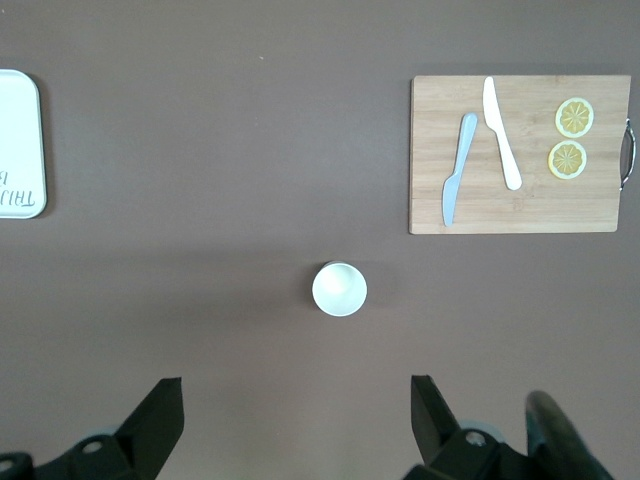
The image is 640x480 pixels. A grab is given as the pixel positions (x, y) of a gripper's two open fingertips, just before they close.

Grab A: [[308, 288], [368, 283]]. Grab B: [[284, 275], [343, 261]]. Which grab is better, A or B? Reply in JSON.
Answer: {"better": "A", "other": "finger_hits_object"}

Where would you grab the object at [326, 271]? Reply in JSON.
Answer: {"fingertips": [[309, 291], [367, 276]]}

